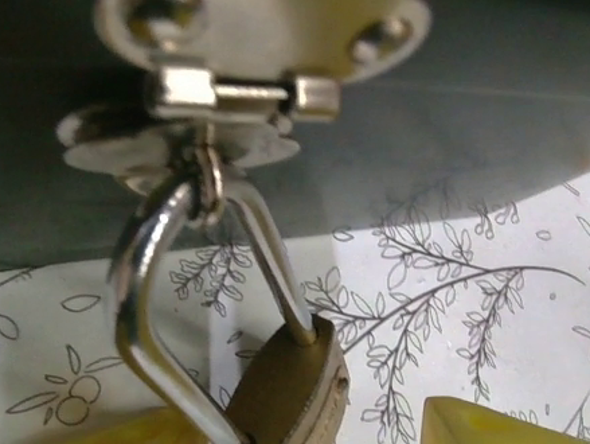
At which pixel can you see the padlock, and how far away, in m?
[288,423], 0.082 m

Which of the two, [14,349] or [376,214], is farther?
[376,214]

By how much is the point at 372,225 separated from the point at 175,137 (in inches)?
3.45

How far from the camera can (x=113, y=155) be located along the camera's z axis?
0.152 feet

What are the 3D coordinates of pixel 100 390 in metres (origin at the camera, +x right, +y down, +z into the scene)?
(-0.035, 0.030, 0.093)

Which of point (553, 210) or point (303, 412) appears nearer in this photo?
point (303, 412)

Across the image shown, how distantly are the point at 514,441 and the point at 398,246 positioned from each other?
68 mm

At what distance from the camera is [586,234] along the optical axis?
17.6 cm

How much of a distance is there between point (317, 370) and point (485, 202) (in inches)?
2.80

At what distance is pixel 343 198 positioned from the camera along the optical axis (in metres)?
0.094

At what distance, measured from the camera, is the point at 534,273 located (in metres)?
0.158

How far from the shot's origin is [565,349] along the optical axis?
15.4 centimetres

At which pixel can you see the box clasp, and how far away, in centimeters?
[260, 12], 3.3 centimeters

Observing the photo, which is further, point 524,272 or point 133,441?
point 524,272

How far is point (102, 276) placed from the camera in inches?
3.92

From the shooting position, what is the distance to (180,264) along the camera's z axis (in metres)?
0.107

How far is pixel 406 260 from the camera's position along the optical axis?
0.445 feet

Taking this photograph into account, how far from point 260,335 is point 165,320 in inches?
0.79

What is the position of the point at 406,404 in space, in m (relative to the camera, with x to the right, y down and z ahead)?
(0.026, 0.043, 0.122)
